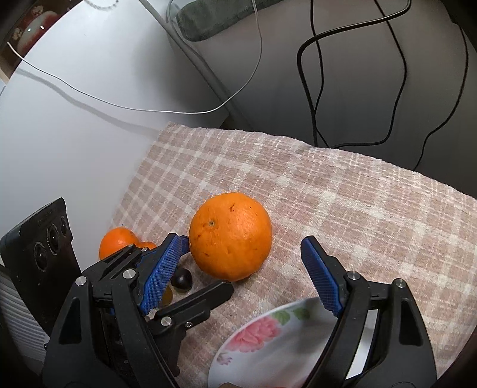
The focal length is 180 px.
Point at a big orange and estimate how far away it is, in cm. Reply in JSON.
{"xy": [230, 236], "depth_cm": 12.2}
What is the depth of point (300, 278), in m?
0.134
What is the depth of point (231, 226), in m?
0.125
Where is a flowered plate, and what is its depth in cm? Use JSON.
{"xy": [268, 337], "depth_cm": 10.1}
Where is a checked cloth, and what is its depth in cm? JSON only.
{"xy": [357, 215], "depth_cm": 13.3}
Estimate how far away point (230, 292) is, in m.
0.106
